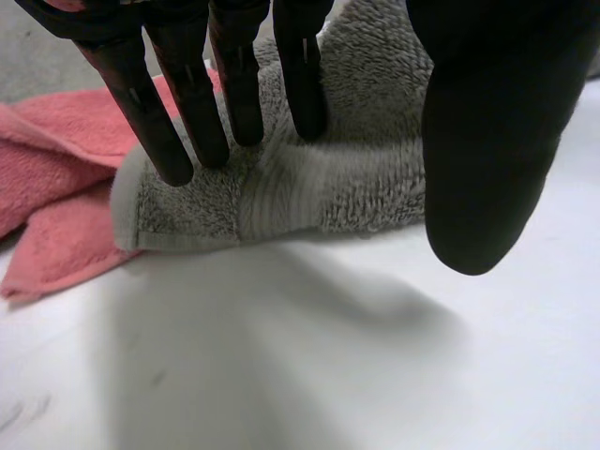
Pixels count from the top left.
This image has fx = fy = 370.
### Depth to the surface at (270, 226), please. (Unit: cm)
roughly 17cm

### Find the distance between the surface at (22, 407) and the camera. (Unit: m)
roughly 0.12m

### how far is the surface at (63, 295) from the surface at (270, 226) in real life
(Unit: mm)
roughly 95mm

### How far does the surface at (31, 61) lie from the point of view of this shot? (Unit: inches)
roughly 21in

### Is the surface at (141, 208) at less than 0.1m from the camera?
no

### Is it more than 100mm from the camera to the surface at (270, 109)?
yes

